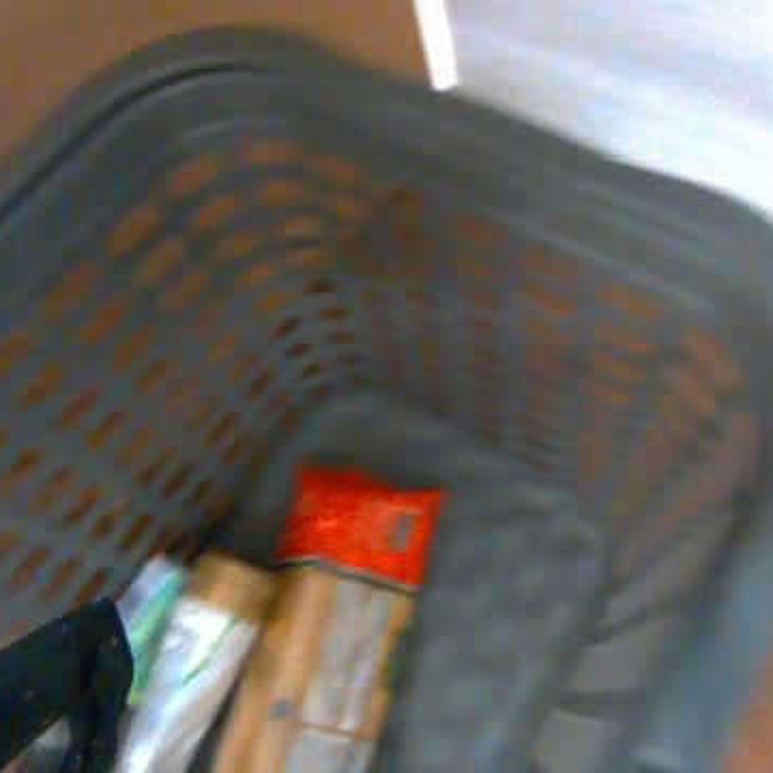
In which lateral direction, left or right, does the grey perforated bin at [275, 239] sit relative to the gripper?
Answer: Looks like left.
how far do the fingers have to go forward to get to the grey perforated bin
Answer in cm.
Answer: About 28.6 centimeters.
